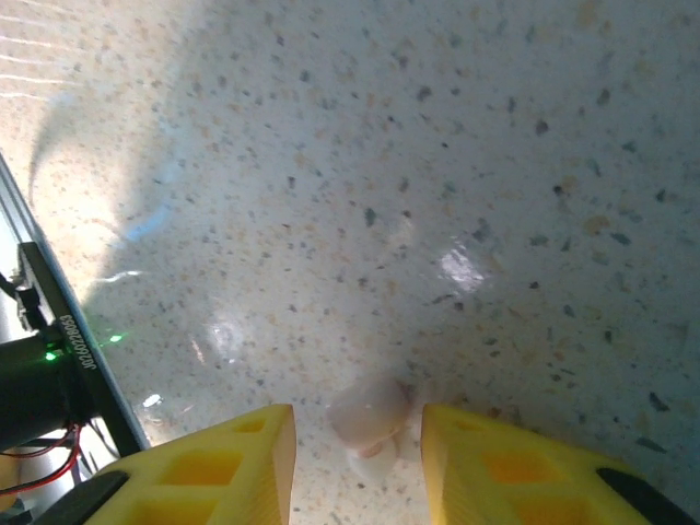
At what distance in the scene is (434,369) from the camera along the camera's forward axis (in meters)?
0.095

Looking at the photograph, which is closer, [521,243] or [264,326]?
[521,243]

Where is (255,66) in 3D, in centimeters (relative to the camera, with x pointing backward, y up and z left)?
(-11.6, 5.5, 2.6)

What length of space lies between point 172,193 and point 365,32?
10.0cm

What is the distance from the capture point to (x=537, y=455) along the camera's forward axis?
6.9cm

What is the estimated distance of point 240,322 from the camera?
144mm

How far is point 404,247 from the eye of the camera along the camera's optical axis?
9.4 cm

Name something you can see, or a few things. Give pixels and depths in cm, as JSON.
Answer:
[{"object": "pinkish bead-like earbud", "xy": [369, 416], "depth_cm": 10.1}, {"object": "speckled bench", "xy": [438, 164], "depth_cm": 8.5}]

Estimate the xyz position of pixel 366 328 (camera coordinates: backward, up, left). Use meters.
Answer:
(-0.106, -0.015, -0.004)

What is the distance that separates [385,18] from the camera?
0.087m

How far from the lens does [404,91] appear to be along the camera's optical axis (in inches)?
3.44

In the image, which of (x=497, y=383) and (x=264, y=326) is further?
(x=264, y=326)

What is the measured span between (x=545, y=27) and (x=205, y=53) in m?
0.102

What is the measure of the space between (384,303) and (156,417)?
165 millimetres

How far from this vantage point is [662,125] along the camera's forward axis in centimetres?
6.1

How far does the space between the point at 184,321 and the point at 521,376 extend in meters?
0.134

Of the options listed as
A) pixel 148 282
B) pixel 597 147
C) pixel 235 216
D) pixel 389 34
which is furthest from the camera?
pixel 148 282

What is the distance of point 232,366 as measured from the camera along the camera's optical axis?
0.153 m
